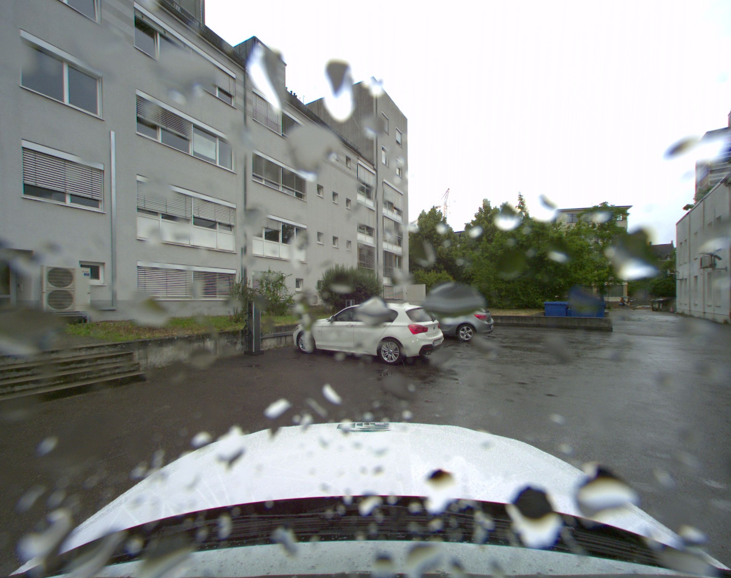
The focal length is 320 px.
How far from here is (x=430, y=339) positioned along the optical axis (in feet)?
24.6

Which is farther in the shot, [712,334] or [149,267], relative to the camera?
[712,334]

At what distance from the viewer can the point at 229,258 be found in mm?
14799

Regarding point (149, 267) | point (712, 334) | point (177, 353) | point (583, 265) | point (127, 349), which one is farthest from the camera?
point (583, 265)

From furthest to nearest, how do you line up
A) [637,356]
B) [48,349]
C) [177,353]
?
[637,356], [177,353], [48,349]

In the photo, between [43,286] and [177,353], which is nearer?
[177,353]

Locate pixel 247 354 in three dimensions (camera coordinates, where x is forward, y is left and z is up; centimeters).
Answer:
(853, 319, -176)

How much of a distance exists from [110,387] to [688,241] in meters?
42.0

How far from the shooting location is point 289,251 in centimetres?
1859

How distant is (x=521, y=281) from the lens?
23.3 metres

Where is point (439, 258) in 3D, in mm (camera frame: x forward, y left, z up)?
(41460, -9531, 3819)

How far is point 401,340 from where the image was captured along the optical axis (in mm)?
7387

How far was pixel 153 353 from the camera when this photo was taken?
672cm

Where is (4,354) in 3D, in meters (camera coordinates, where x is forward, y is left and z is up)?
(4.91, 5.72, -1.02)

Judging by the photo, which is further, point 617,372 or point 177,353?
point 177,353

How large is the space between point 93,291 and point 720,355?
1817 cm

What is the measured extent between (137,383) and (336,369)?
4292 mm

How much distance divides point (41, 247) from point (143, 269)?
110 inches

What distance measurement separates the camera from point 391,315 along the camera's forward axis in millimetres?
7816

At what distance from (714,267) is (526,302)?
1190 centimetres

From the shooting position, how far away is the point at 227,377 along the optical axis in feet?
20.6

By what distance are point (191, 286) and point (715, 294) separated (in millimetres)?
32030

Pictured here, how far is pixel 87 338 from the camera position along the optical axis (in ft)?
22.7
